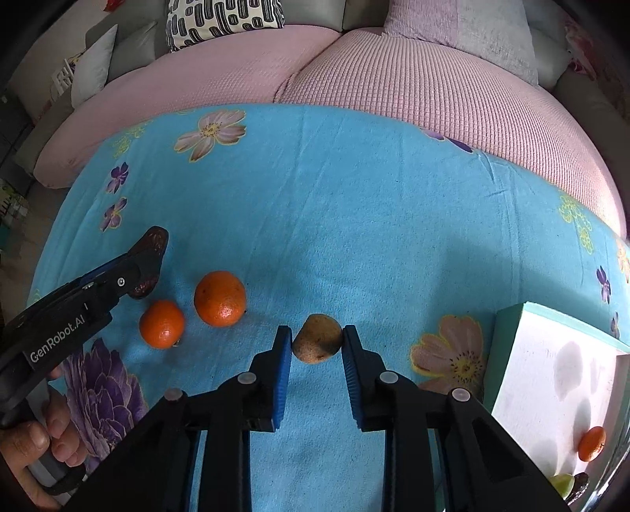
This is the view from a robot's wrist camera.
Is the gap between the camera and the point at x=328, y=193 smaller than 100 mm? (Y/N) N
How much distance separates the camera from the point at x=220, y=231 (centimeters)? 17.4 cm
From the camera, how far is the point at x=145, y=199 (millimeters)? 194 mm
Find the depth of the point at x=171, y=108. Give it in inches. 11.5 in
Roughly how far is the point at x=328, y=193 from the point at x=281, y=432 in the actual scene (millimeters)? 170 mm
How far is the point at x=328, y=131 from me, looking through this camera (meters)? 0.197 m
